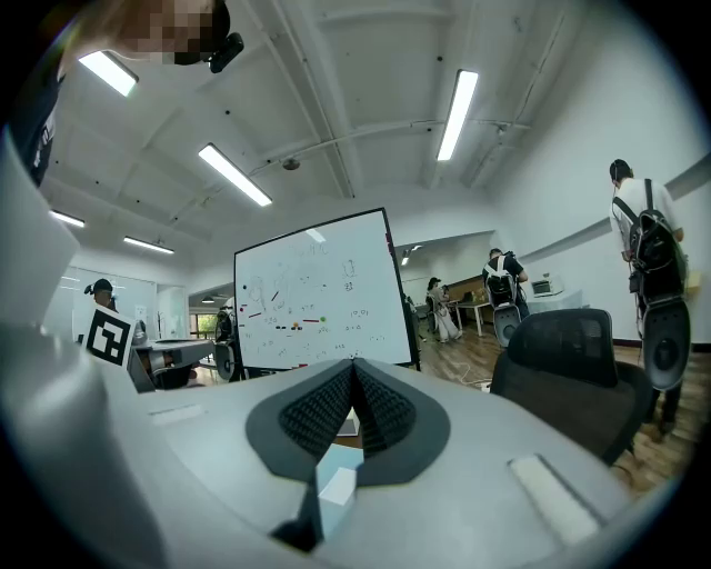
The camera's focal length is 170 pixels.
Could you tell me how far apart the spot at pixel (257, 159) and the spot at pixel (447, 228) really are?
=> Roughly 3.53 m in a straight line.
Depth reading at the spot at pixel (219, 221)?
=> The spot at pixel (219, 221) sits about 3.46 m away.
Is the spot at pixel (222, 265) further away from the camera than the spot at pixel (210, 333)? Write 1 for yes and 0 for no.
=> 0
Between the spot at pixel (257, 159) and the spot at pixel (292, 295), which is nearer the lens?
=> I'd say the spot at pixel (292, 295).
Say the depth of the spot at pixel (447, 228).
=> Looks like 2.87 m.
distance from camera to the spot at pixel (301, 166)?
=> I'd say 2.50 m.
